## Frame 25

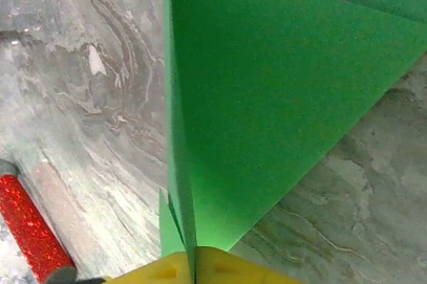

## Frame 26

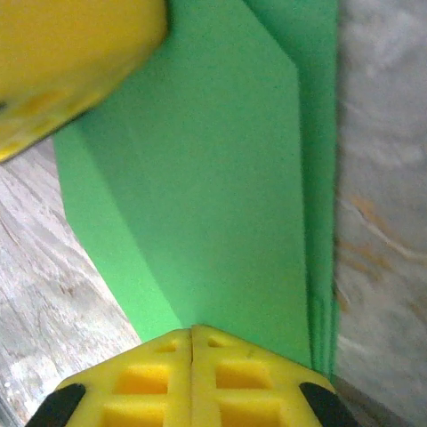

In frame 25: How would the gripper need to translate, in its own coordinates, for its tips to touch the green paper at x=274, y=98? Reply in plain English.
Approximately 0.8 inches right, 1.2 inches up and 1.2 inches forward.

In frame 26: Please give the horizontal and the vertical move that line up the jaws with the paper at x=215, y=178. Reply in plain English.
About 0.2 inches right and 1.8 inches up.

